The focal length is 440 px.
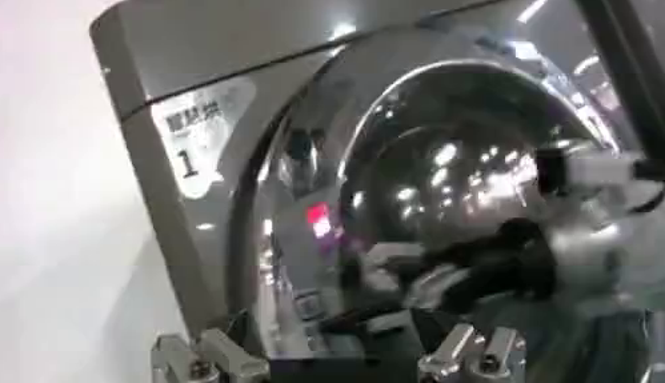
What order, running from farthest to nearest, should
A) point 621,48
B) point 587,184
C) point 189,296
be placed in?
point 621,48 > point 189,296 > point 587,184

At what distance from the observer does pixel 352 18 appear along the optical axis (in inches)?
22.68

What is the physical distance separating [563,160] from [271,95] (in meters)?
0.327

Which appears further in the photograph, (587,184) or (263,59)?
(263,59)

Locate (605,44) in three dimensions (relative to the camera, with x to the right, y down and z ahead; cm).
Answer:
(42.7, -22.8, 71.7)

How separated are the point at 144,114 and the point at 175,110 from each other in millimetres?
37

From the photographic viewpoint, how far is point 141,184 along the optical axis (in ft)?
1.699

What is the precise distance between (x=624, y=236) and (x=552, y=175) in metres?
0.069

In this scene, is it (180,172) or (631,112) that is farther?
(631,112)

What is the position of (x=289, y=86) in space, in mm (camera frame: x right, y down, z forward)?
(-53, -127, 542)

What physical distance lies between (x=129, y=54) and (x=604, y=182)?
50.7 cm

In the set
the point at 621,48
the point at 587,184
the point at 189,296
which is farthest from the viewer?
the point at 621,48

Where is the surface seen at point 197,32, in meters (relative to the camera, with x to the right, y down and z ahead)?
(-0.164, -0.192, 0.538)

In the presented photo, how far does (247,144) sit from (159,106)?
11.3 cm

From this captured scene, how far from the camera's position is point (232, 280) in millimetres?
495

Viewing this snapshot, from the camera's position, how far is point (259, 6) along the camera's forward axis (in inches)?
21.94

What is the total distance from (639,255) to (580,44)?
1.330ft

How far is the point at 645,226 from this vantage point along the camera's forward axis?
0.343m

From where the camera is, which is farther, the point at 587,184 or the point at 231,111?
the point at 231,111

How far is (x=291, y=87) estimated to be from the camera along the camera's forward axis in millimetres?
542

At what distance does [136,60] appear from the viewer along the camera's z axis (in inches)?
20.54

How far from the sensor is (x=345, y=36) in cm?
57.0

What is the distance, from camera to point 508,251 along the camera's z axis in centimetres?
35.0
